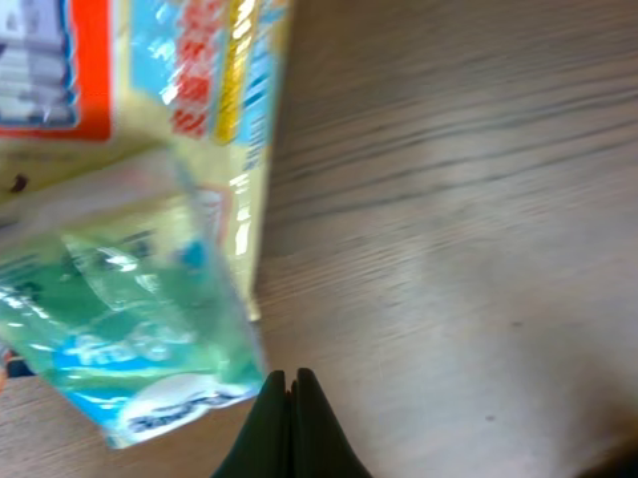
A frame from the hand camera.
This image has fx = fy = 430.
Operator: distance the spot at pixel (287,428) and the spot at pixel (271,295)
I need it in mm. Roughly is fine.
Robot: 97
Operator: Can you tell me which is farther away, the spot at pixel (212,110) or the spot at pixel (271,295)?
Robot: spot at pixel (271,295)
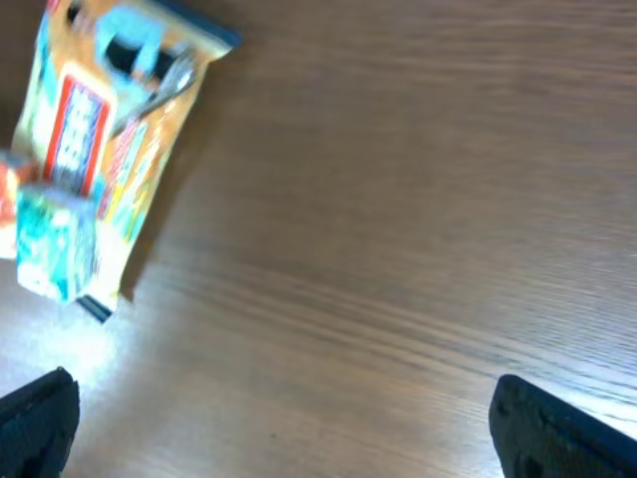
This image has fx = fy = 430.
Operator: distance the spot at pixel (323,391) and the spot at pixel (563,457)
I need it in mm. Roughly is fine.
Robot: 240
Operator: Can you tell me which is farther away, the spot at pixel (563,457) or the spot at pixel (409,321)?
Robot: spot at pixel (409,321)
